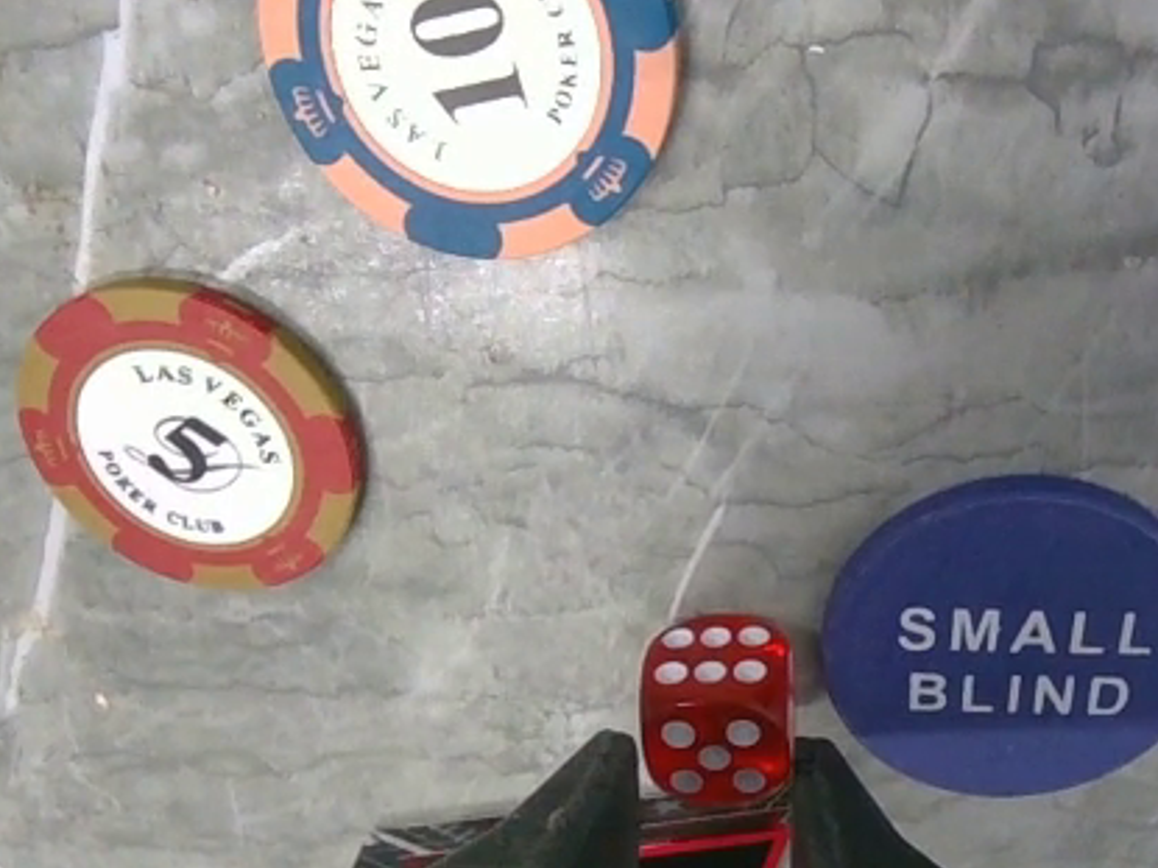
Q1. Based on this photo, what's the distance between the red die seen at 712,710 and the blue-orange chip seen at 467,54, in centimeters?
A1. Roughly 7.6 cm

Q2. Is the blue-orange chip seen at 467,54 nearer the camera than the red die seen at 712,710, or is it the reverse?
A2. The blue-orange chip

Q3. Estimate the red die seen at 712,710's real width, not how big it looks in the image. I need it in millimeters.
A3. Roughly 19 mm

